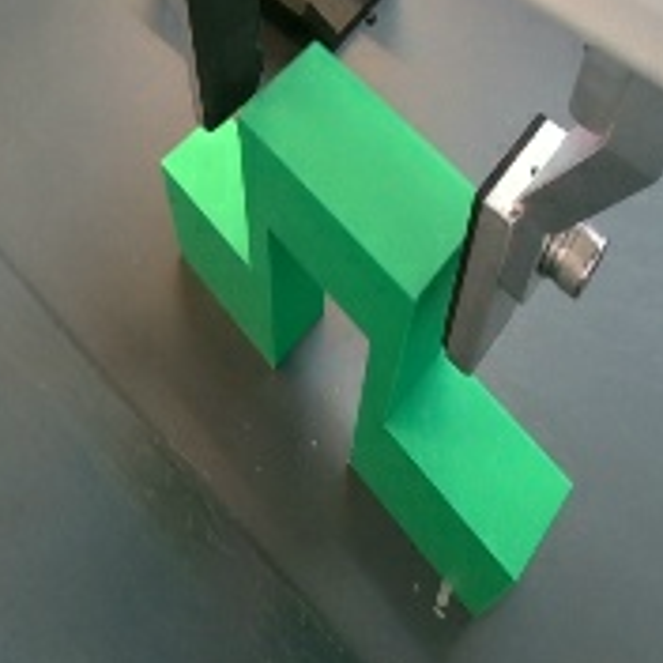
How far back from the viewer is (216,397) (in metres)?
0.232

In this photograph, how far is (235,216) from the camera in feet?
0.687

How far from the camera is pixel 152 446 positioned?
0.210 metres

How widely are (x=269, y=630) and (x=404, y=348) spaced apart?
79 mm

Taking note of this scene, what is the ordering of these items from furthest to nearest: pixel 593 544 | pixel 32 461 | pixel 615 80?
1. pixel 593 544
2. pixel 32 461
3. pixel 615 80

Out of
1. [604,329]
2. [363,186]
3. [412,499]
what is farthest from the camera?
[604,329]

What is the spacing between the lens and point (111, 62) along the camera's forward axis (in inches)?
11.75

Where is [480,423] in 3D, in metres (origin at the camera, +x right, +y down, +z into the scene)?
(0.046, 0.021, 0.185)

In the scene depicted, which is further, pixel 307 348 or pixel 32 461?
pixel 307 348

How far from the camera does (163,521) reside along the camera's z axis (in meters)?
0.185

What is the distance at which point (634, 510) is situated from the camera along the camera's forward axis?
224 millimetres

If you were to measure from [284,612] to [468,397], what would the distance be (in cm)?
7.7

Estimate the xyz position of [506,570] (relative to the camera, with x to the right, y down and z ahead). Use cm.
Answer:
(5.0, 5.1, 16.9)

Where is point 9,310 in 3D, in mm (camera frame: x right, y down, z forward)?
(-123, -6, 218)

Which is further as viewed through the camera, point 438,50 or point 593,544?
point 438,50

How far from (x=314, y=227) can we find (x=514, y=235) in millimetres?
59

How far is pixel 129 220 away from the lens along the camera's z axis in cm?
26.2

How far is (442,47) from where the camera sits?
0.313m

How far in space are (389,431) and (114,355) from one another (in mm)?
121

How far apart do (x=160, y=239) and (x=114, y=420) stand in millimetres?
75

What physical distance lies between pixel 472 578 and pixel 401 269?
0.093 m

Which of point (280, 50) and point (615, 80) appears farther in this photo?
point (280, 50)

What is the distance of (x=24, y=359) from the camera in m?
0.204
